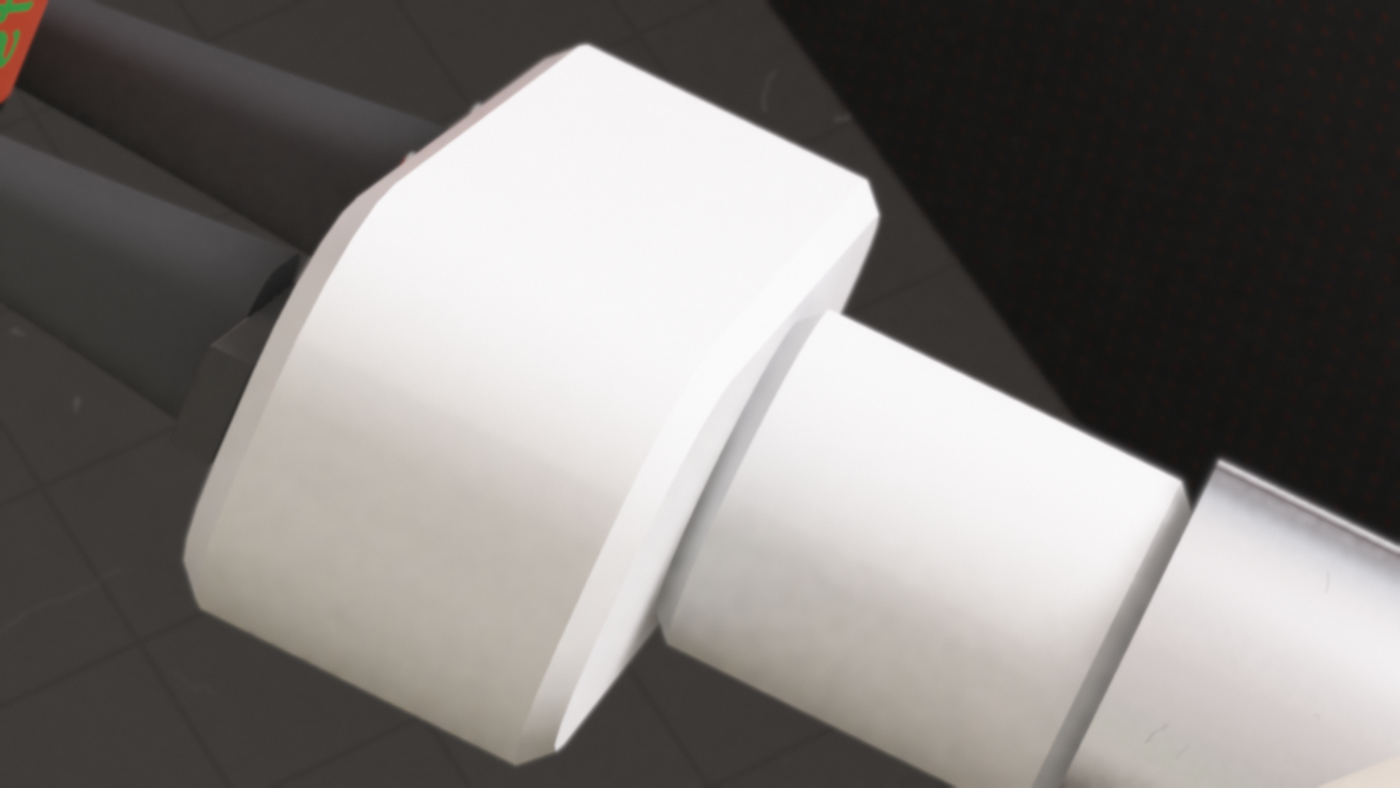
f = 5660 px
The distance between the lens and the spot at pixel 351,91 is 1.163 meters.
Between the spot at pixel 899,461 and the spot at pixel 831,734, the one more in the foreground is the spot at pixel 899,461.
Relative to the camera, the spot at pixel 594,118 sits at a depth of 0.711 meters.
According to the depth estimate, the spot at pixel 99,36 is 0.735 meters from the camera.
